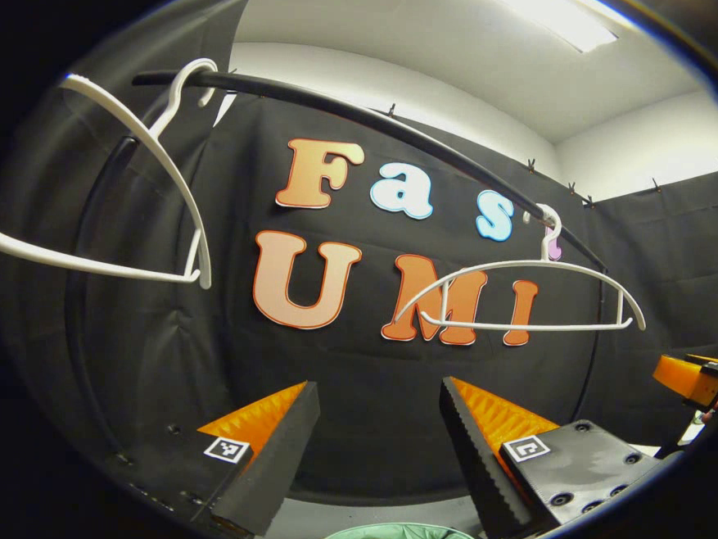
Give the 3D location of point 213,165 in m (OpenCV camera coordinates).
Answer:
(-0.545, -0.427, 0.784)

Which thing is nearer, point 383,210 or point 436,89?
point 383,210

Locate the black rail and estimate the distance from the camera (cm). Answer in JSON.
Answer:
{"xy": [363, 118], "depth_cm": 19.6}

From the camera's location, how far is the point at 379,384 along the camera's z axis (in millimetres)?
775

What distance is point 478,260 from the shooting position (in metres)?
0.89

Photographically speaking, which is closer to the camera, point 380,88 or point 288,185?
point 288,185

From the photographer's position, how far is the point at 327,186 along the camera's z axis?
0.87 meters

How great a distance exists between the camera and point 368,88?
140.2cm

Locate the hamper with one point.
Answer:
(413, 533)

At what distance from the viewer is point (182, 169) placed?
0.69m

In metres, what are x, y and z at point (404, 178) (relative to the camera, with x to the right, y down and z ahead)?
(0.166, -0.392, 0.924)

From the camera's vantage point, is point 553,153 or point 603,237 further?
point 553,153

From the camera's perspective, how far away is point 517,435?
72 mm

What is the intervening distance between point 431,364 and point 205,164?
1.12 metres

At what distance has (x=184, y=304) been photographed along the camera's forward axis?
27.95 inches

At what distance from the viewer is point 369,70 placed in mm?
1356

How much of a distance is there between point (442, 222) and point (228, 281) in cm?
79.2

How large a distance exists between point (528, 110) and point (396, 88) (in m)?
1.40

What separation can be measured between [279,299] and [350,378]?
1.192ft
